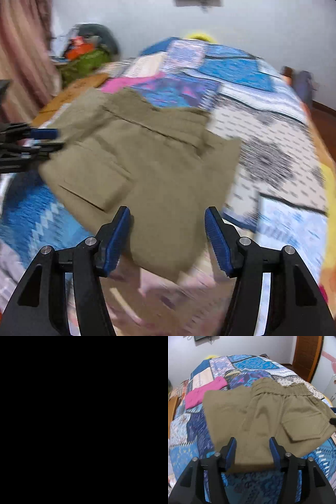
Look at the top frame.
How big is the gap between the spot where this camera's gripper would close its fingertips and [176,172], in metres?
0.045

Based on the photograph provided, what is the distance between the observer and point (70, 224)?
12.7 centimetres

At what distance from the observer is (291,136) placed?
0.237 m

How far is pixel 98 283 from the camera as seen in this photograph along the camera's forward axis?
0.161ft

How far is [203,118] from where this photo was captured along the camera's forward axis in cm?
19.9

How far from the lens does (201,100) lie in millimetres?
300

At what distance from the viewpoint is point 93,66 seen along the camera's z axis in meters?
1.279

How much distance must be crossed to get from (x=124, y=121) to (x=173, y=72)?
0.446 m

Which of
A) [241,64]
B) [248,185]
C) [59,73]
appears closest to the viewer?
[248,185]

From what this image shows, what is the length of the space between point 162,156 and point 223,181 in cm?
6.9

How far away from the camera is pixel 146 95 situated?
32.2 centimetres

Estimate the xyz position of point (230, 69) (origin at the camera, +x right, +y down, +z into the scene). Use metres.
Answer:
(0.209, -0.333, 0.430)

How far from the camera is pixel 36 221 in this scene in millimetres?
125

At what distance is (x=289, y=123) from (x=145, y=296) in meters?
0.371

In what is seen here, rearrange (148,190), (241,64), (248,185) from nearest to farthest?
(148,190) < (248,185) < (241,64)

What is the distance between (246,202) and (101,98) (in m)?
0.286

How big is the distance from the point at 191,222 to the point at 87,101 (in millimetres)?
280

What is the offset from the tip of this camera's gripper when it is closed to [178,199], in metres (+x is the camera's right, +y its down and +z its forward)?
(0.010, -0.011, 0.010)

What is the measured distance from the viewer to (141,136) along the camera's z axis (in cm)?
18.6

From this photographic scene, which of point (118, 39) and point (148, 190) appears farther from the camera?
point (118, 39)

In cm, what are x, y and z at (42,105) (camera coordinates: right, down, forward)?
(-135.3, -68.7, 122.9)

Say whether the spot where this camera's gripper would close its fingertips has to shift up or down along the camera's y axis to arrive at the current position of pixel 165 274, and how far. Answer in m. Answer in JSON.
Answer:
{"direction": "down", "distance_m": 0.044}

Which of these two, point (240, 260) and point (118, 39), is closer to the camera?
point (240, 260)

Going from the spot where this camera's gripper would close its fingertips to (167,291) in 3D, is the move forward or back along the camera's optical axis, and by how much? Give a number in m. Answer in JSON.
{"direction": "back", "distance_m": 0.028}

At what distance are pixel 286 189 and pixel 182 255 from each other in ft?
0.568

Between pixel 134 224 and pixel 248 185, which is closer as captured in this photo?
pixel 134 224

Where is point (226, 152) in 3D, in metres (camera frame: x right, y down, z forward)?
(0.072, -0.020, 0.188)
